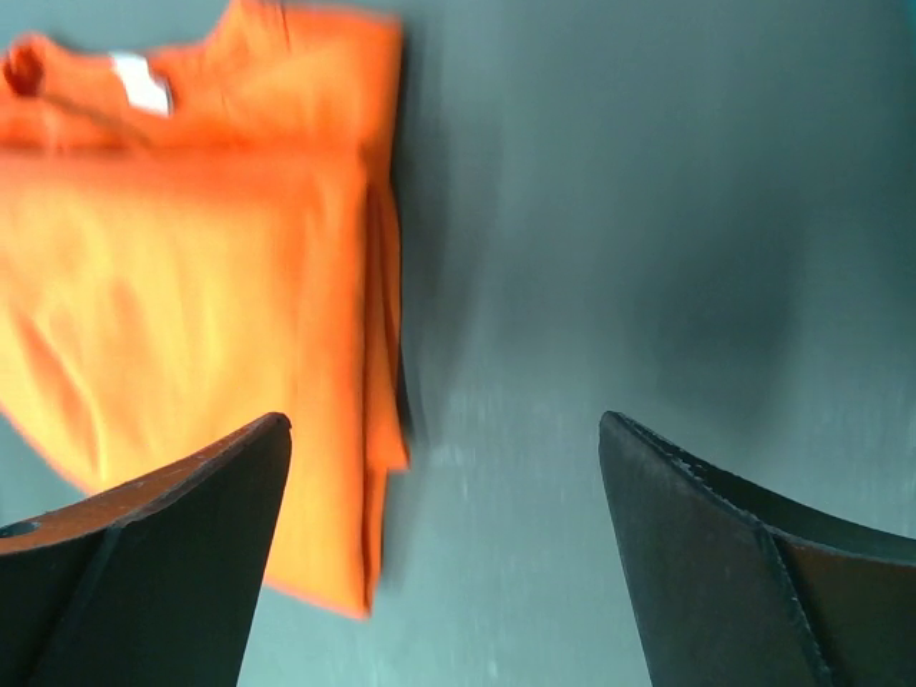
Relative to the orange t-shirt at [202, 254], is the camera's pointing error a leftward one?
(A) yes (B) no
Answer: B
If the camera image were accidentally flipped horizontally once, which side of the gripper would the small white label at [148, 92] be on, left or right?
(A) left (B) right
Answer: B
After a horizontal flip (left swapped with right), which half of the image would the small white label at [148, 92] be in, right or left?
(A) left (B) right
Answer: B
